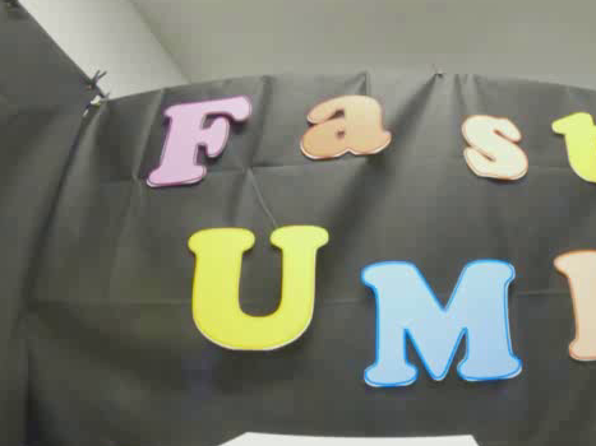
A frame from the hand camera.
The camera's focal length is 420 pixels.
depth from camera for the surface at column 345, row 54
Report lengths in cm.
255.6

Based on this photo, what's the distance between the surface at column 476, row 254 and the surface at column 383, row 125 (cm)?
55.7

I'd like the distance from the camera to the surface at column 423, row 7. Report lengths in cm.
211.6

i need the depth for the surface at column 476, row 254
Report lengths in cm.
94.2

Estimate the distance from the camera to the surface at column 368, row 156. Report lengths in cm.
116.5

